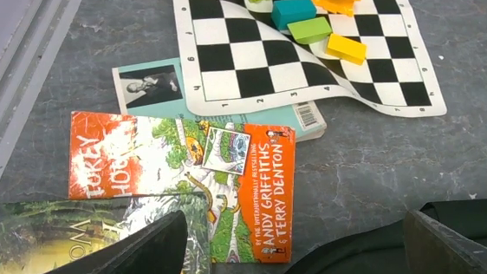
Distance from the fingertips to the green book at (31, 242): 26.0 cm.
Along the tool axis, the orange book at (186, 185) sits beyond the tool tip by 12.7 cm.
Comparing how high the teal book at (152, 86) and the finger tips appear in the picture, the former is higher.
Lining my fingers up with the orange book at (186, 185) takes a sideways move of 9.9 cm to the left.
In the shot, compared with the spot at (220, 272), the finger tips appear higher.
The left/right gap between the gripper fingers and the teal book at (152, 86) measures 14.8 cm to the left.
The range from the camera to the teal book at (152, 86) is 38.6 cm.
